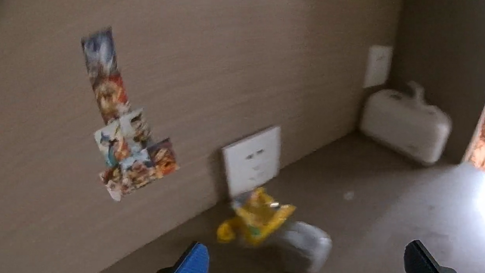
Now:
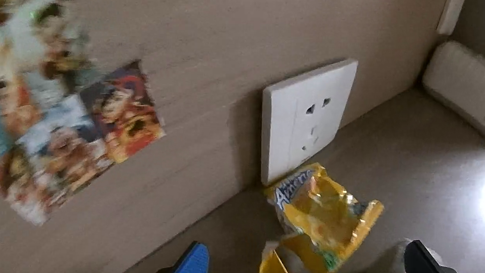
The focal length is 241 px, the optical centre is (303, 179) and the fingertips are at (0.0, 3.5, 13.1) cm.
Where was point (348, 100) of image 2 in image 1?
[281, 148]
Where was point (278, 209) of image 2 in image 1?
[237, 211]
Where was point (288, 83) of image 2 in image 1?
[234, 144]
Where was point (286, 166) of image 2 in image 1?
[242, 189]
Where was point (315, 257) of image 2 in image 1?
[250, 233]
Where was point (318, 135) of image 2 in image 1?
[262, 171]
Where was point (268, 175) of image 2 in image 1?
[232, 193]
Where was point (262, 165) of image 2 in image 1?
[228, 187]
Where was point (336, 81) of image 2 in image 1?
[264, 139]
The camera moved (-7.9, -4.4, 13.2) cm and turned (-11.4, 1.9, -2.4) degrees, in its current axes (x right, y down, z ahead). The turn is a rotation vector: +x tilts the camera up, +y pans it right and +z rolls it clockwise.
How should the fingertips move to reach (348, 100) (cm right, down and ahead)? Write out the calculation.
Match in image 1: (281, 148)
Lens distortion: small
Without the rotation = (281, 148) rotated by (11.4, -1.9, 2.4) degrees = (274, 96)
Shift in x = 274 - 348 = -74 px
Pixels from centre = 274 - 303 = -29 px
Depth = (focal length × move right - pixels from centre × move ahead) / shift = (241 × (-7.9) - (-29) × 13.2) / (-74) = (-1903.9 - (-382.8)) / (-74) = -1521.1 / (-74) = 20.6 cm
Right of the camera ≈ 4.1 cm
Down from the camera ≈ -7.0 cm
From the fingertips = (right, down, depth) - fingertips = (4.1, -7.0, 20.6) - (0.0, 3.5, 13.1) = (4.1, -10.5, 7.5) cm
Would the fingertips close on that exact spot? no
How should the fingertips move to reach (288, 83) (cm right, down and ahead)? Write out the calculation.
Match in image 1: (234, 144)
Lens distortion: small
Without the rotation = (234, 144) rotated by (11.4, -1.9, 2.4) degrees = (224, 89)
Shift in x = 224 - 288 = -64 px
Pixels from centre = 224 - 303 = -79 px
Depth = (focal length × move right - pixels from centre × move ahead) / shift = (241 × (-7.9) - (-79) × 13.2) / (-64) = (-1903.9 - (-1042.8)) / (-64) = -861.1 / (-64) = 13.5 cm
Right of the camera ≈ -0.9 cm
Down from the camera ≈ -5.6 cm
From the fingertips = (right, down, depth) - fingertips = (-0.9, -5.6, 13.5) - (0.0, 3.5, 13.1) = (-0.9, -9.1, 0.4) cm
Would the fingertips close on that exact spot? no
